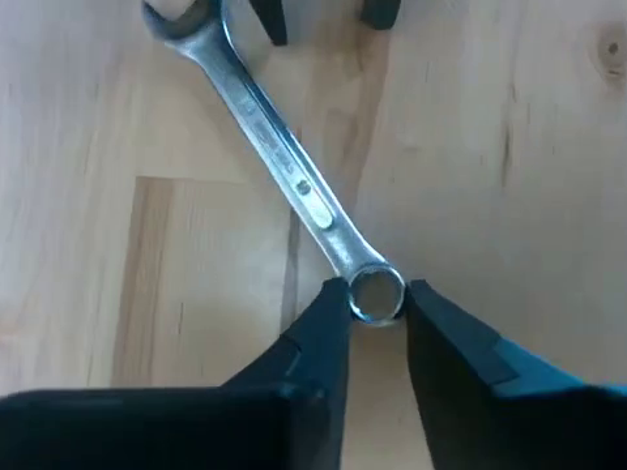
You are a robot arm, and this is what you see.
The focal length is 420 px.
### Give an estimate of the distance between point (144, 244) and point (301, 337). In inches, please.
approx. 2.2 in

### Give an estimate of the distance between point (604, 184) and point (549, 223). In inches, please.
approx. 0.7 in

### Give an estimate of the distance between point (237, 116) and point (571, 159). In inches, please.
approx. 3.3 in

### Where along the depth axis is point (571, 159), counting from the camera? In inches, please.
approx. 4.0 in

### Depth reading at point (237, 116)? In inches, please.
approx. 4.3 in

